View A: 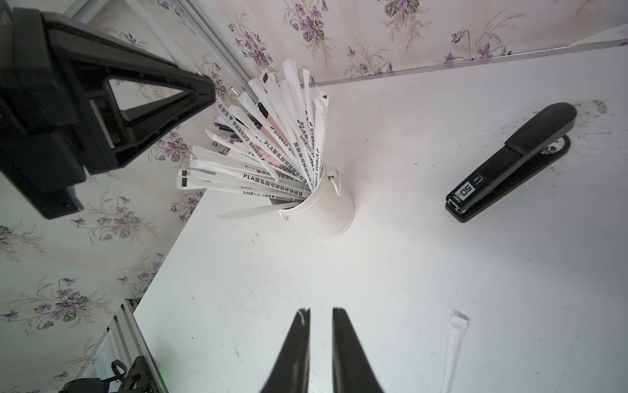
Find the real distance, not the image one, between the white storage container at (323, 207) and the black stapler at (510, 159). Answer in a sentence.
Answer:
A straight line from the white storage container at (323, 207) to the black stapler at (510, 159) would be 0.221 m long.
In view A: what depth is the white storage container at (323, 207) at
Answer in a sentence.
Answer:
The white storage container at (323, 207) has a depth from the camera of 0.294 m.
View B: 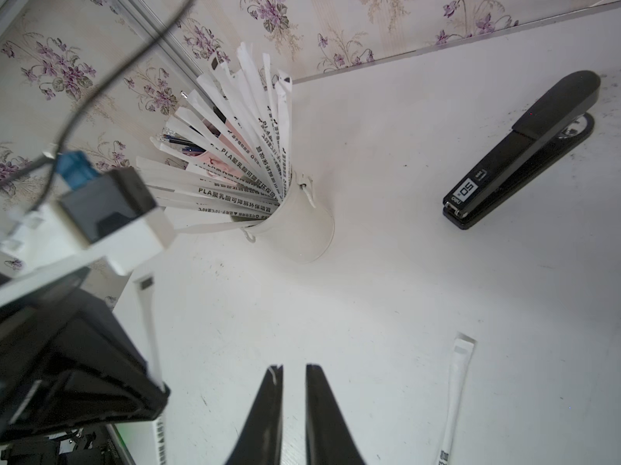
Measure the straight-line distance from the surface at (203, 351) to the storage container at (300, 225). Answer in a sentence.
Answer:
The segment joining the surface at (203, 351) and the storage container at (300, 225) has a length of 0.260 m.
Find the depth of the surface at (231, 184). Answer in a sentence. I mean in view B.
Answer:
By my estimate, the surface at (231, 184) is 0.320 m from the camera.
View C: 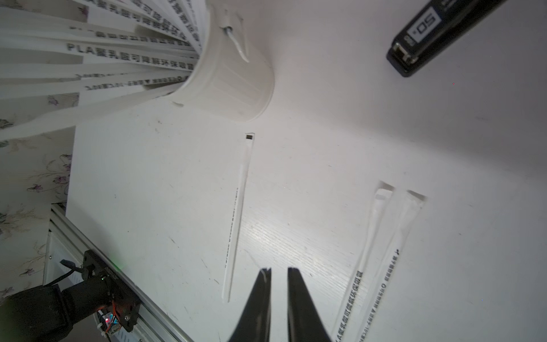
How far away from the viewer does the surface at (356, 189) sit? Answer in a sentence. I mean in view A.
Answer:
Seen from the camera, the surface at (356, 189) lies at a depth of 0.390 m.
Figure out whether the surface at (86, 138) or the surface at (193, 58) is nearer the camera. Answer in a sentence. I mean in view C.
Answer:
Of the surface at (193, 58) and the surface at (86, 138), the shallower in depth is the surface at (193, 58).
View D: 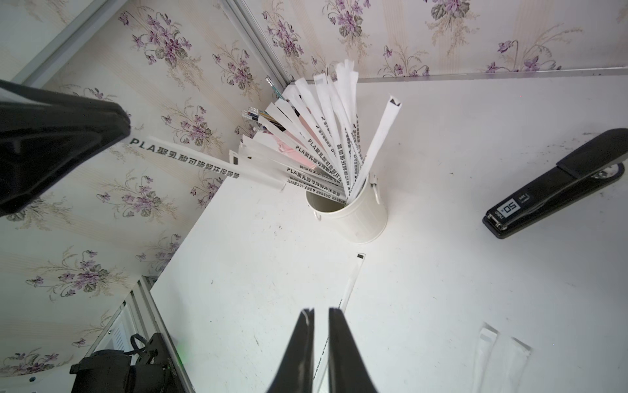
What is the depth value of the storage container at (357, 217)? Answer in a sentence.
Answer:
The distance between the lens and the storage container at (357, 217) is 0.297 m.
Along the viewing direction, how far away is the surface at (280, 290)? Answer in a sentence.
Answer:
Seen from the camera, the surface at (280, 290) lies at a depth of 0.401 m.
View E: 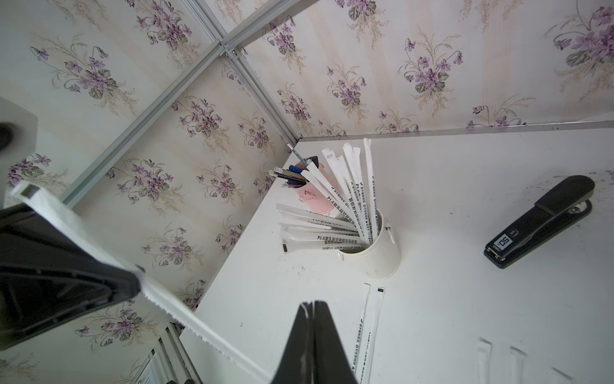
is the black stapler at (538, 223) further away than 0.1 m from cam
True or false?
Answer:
True.
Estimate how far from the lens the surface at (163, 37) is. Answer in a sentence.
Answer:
The surface at (163, 37) has a depth from the camera of 0.573 m.
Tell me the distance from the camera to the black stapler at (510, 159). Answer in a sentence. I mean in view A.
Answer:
The picture puts the black stapler at (510, 159) at a depth of 0.247 m.
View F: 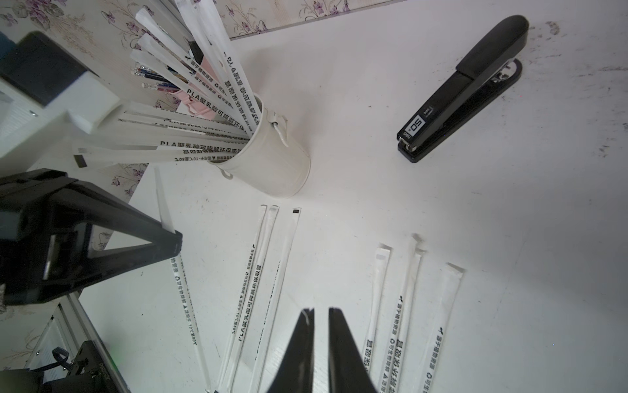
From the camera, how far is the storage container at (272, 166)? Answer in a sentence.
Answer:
The distance between the lens and the storage container at (272, 166) is 0.274 m.
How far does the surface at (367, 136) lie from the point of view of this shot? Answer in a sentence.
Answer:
The depth of the surface at (367, 136) is 0.310 m.
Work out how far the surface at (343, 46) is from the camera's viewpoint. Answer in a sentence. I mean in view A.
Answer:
The camera depth at the surface at (343, 46) is 0.516 m.
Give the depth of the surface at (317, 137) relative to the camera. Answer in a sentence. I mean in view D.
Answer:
The picture puts the surface at (317, 137) at a depth of 0.323 m.
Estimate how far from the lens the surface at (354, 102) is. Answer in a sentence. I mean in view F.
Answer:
The z-distance from the camera to the surface at (354, 102) is 0.340 m.
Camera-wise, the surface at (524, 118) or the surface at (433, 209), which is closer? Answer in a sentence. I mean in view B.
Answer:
Weighing the surface at (524, 118) against the surface at (433, 209) for camera distance, the nearer is the surface at (524, 118).
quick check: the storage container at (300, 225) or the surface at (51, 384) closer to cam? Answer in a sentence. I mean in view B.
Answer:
Between the storage container at (300, 225) and the surface at (51, 384), the lens is nearest to the surface at (51, 384).
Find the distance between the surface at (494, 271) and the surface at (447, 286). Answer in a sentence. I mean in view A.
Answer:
The distance from the surface at (494, 271) to the surface at (447, 286) is 0.051 m.
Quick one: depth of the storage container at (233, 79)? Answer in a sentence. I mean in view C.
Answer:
Along the camera's viewing axis, the storage container at (233, 79) is 0.183 m out.
